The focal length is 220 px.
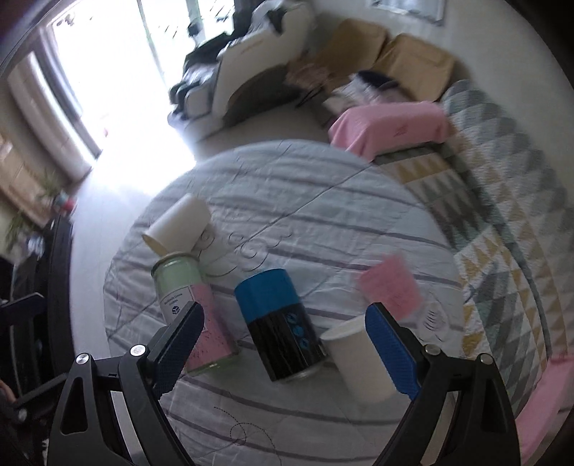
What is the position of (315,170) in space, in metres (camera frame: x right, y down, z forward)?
(0.056, -0.128, 0.359)

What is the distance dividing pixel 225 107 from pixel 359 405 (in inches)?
69.81

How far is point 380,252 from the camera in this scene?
29.0 cm

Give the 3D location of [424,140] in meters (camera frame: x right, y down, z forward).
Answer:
(0.700, -0.518, 0.834)

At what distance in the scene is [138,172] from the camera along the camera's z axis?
58.40 inches

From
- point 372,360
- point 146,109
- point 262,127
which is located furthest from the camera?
point 146,109

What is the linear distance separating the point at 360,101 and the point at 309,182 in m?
1.06

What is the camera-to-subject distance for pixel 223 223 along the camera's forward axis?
0.32m

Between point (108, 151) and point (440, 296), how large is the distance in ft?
9.30

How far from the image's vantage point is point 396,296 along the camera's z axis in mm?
212

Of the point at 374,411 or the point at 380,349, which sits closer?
the point at 380,349

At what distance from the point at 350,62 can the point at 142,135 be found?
2049 mm

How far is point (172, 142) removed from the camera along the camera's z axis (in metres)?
1.61

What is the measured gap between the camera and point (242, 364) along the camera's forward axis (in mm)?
234

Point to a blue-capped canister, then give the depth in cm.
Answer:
(280, 323), 20.0 cm

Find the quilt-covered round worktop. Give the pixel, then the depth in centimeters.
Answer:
[323, 186], 34.3 centimeters

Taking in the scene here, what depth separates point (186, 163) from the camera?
1460 mm

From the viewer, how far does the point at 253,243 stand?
0.30m
